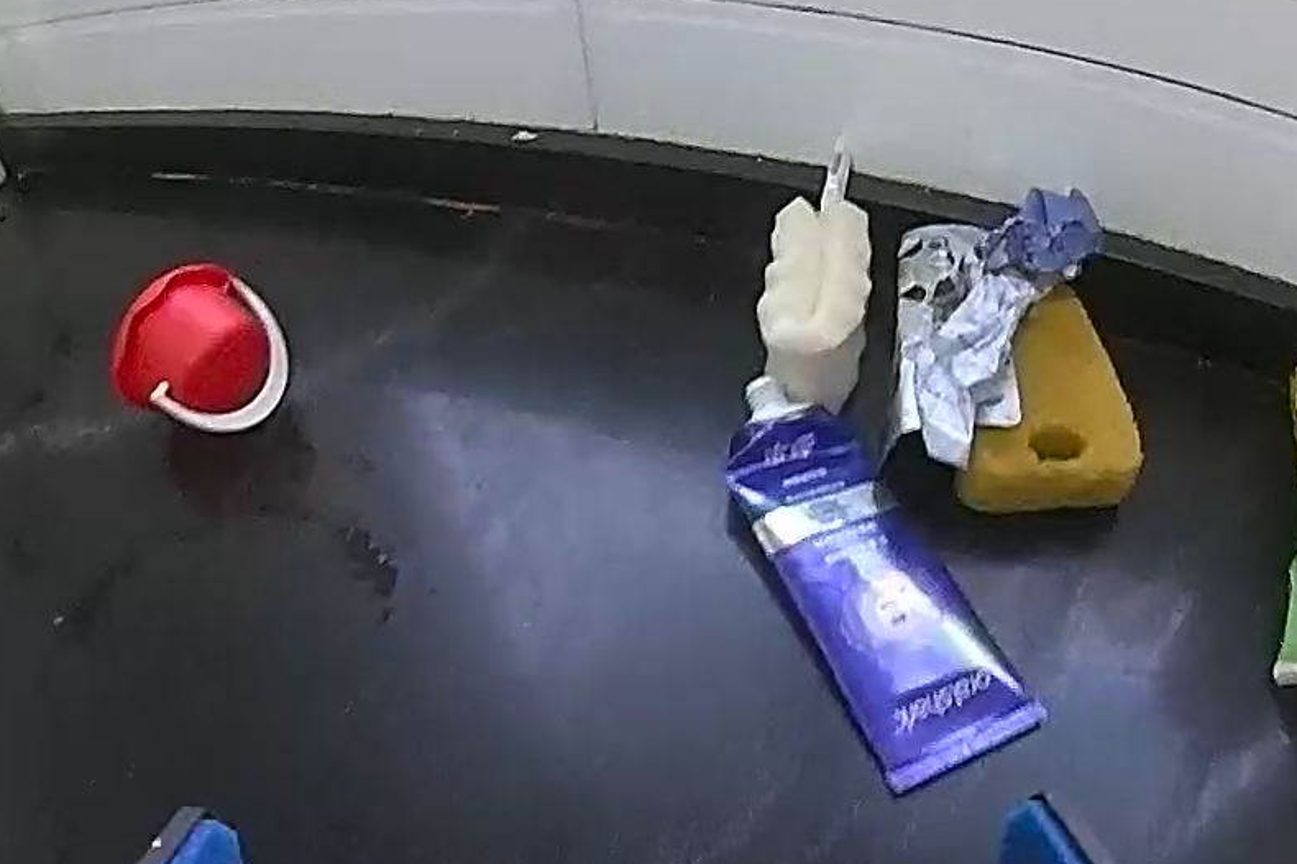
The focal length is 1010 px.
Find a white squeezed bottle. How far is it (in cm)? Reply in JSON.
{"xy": [811, 304], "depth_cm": 34.0}
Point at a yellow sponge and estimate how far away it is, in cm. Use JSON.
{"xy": [1046, 429], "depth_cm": 32.4}
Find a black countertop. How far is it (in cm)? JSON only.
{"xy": [554, 781], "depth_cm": 29.7}
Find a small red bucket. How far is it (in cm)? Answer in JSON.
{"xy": [194, 362], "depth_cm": 37.1}
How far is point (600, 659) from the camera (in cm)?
32.2
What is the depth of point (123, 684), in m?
0.334
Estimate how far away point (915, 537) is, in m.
0.329
